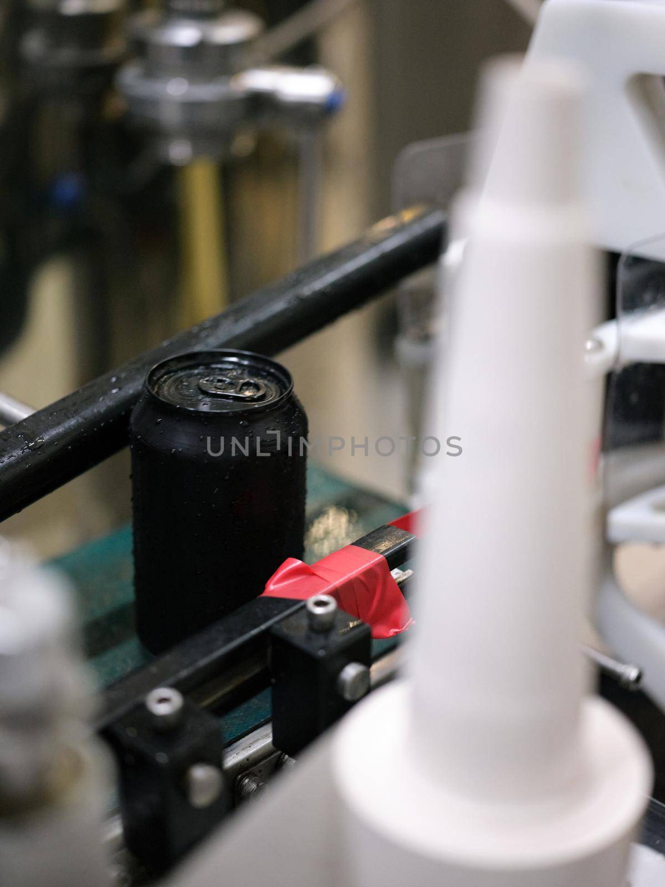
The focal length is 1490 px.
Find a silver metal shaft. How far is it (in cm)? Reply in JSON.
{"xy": [615, 668], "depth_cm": 56.2}
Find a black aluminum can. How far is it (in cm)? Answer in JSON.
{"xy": [212, 488], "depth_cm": 55.6}
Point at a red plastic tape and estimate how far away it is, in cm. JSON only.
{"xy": [347, 588], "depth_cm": 52.6}
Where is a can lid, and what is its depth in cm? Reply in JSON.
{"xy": [220, 381], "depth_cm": 58.5}
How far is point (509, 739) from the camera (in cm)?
38.3
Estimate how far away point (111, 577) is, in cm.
72.6
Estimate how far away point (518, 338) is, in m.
0.368
